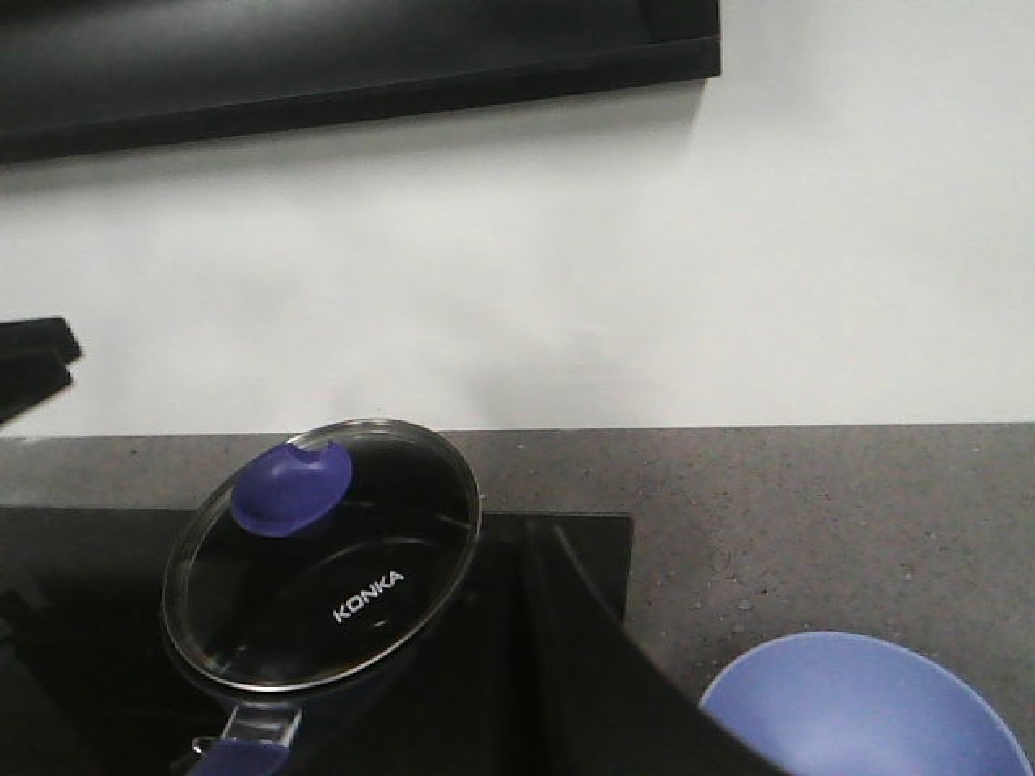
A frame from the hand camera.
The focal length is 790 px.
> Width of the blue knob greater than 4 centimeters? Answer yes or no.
Yes
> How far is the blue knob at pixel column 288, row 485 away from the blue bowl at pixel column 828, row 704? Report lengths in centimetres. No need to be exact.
30
